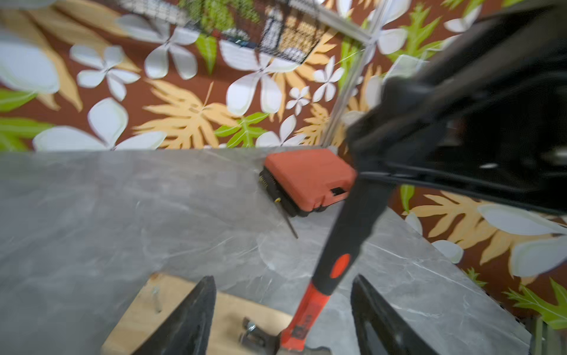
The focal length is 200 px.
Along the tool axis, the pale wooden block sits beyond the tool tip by 0.062 m.
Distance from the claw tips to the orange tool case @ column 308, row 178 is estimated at 0.418 m.
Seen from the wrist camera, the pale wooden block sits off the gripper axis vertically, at 0.139 m down.
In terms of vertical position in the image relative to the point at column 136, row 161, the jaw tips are further down.
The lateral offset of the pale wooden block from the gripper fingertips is 0.152 m left.
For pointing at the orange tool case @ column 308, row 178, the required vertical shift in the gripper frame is down.
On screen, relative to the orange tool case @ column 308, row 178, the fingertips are lower.
